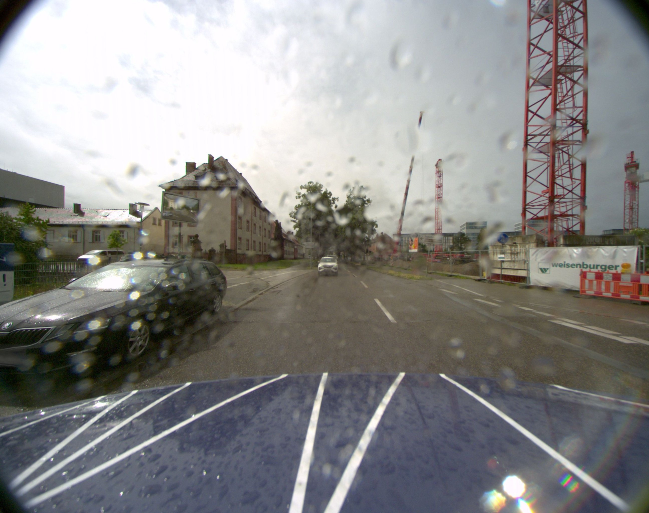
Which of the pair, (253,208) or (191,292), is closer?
(191,292)

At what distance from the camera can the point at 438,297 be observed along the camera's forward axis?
9304mm

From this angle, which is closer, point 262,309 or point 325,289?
point 262,309

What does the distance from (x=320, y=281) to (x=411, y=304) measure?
7466 millimetres

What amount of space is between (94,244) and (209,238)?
17843mm

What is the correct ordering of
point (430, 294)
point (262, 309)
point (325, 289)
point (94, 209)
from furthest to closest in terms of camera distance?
point (94, 209) → point (325, 289) → point (430, 294) → point (262, 309)

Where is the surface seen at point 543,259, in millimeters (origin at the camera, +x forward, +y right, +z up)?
(10419, 9938, -28)

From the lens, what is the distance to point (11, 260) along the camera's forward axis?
18.8 feet

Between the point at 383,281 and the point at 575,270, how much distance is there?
8721 mm

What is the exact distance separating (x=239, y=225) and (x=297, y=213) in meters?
10.3

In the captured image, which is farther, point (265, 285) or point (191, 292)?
point (265, 285)

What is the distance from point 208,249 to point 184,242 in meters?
3.83

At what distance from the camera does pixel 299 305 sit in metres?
7.85

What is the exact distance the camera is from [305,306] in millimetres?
7594

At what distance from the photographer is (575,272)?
9197mm

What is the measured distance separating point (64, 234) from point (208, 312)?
4755cm

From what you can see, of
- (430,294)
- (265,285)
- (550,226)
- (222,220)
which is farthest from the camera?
(222,220)

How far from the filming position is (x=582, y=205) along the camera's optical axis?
1364cm

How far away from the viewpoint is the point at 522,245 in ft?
45.0

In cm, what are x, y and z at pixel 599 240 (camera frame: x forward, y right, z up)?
(1202, 1445, 99)

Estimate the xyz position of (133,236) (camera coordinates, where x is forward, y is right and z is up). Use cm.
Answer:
(3469, -2932, 339)

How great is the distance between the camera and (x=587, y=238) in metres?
12.0

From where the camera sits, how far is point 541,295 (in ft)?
32.5
